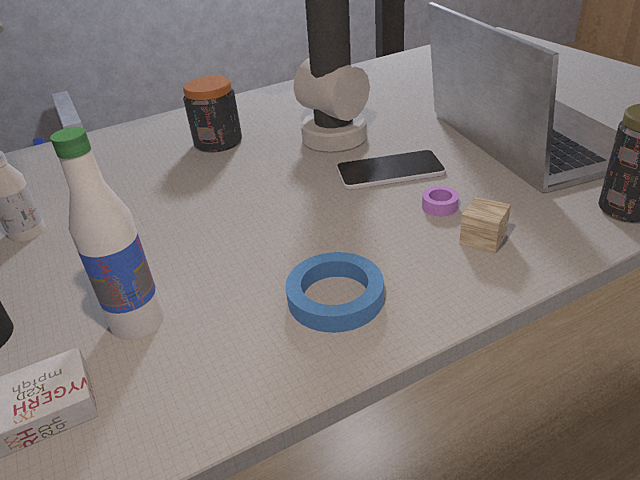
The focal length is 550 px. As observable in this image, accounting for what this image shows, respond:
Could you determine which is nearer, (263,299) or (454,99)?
(263,299)

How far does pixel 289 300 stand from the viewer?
60.1cm

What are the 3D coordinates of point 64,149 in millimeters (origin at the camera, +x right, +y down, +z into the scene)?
(-225, -80, 480)

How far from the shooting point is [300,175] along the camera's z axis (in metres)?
0.869

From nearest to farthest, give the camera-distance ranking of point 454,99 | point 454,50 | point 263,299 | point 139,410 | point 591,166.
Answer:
point 139,410 → point 263,299 → point 591,166 → point 454,50 → point 454,99

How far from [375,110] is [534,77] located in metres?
0.399

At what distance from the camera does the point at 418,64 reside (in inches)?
49.26

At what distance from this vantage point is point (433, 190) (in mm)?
767

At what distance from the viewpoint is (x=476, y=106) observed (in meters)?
0.861

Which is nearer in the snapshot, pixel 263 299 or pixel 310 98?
pixel 263 299

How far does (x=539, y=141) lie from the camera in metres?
0.734

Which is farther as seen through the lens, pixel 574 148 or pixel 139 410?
pixel 574 148

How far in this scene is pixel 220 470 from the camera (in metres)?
0.476

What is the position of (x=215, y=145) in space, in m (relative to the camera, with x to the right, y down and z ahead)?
(-0.181, -0.164, 0.947)

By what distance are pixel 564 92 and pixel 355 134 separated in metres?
0.451

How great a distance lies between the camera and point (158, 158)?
960 millimetres

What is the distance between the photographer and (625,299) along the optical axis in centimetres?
176.1

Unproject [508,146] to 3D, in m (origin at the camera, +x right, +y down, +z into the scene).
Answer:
(0.280, -0.140, 0.812)

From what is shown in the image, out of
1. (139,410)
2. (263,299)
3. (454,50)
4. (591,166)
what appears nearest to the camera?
(139,410)

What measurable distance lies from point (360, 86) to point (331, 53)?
76 mm

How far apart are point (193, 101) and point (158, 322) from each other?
0.442m

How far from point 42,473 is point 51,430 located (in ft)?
0.127

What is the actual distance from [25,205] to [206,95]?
325mm
